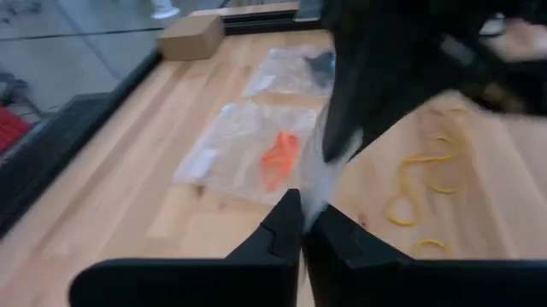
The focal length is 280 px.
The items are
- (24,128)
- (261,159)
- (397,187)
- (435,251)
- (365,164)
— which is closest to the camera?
(435,251)

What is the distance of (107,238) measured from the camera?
0.305 metres

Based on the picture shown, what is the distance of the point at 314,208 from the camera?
0.284ft

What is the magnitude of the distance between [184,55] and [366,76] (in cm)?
53.5

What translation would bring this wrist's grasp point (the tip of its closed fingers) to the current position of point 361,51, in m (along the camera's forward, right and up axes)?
(0.012, 0.028, 0.065)

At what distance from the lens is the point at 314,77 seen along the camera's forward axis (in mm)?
454

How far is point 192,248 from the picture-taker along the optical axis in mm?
282

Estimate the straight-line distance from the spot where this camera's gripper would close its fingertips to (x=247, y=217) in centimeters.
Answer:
19.9

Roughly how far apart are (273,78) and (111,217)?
0.317m

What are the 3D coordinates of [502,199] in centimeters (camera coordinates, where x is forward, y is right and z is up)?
(27.1, 22.4, -4.3)

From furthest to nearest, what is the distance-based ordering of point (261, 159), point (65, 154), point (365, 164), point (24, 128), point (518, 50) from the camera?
point (24, 128) → point (518, 50) → point (65, 154) → point (261, 159) → point (365, 164)

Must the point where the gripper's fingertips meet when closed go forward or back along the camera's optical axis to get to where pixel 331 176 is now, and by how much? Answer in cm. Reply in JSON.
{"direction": "forward", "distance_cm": 2.5}

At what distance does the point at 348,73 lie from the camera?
5.04 inches

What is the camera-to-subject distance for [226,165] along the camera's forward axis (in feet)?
1.156

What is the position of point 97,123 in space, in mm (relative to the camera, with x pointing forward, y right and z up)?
(449, -292, 54)

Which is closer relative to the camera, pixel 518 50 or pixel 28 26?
pixel 518 50

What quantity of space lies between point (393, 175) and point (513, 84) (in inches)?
7.07

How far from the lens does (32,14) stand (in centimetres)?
386.6

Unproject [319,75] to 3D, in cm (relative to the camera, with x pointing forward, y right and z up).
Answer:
(45.4, 7.1, 13.2)

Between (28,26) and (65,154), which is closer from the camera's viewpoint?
(65,154)

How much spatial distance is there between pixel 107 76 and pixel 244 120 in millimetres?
2400

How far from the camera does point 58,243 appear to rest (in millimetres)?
309

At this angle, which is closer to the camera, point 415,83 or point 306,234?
point 306,234

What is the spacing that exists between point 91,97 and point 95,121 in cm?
49.2

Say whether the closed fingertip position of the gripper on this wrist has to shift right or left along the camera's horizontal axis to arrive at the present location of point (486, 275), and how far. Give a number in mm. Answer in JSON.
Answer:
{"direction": "right", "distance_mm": 17}

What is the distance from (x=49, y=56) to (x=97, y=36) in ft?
1.698

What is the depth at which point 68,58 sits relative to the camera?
2693 mm
